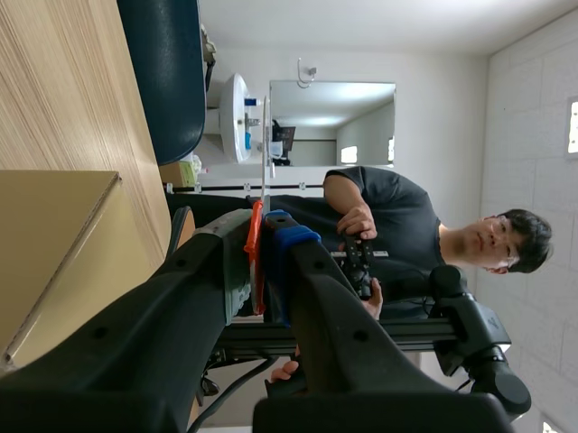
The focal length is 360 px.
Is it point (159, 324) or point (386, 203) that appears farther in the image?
point (386, 203)

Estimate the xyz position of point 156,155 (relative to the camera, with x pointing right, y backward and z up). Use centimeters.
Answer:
(-22.0, -56.3, 9.4)

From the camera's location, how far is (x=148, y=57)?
0.484m

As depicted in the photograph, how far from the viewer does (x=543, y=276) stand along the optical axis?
2.145 metres

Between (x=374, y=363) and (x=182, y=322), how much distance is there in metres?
0.044

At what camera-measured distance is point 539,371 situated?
2194 mm

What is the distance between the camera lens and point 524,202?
2.291 metres

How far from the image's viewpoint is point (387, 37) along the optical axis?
2355 millimetres

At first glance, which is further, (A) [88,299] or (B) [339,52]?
(B) [339,52]

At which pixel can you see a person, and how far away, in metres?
(406, 225), 1.054 metres

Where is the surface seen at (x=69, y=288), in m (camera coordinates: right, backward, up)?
(-0.082, -0.128, -0.027)

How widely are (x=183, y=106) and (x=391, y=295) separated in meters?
0.778

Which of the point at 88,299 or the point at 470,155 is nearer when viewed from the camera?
the point at 88,299

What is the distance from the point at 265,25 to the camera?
222.3 cm

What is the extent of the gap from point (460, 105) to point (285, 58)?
53.60 inches

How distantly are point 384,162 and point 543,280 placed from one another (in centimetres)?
133.6

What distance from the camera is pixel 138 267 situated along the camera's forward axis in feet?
0.629

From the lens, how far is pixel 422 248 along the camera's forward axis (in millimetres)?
1062
